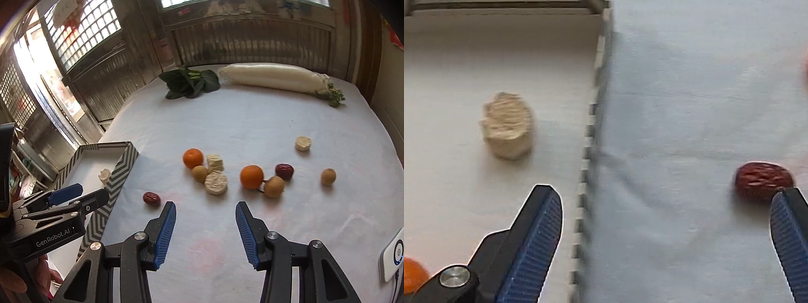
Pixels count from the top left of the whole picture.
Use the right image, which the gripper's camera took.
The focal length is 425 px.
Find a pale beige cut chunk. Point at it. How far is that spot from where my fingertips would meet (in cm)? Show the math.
Where the fingertips would meet: pixel (664, 205), depth ~ 13.1 cm
Pale beige cut chunk: pixel (507, 125), depth ~ 19.3 cm
Forward = object depth - fingertip depth = 19.3 - 13.1 = 6.2 cm
Right of the fingertips ~ -7.5 cm
Down from the fingertips ~ -2.1 cm
Straight-line distance = sqrt(forward**2 + right**2 + down**2) = sqrt(6.2**2 + (-7.5)**2 + (-2.1)**2) = 10.0 cm
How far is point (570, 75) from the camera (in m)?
0.23
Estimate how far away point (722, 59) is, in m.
0.24
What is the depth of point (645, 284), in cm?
17.6
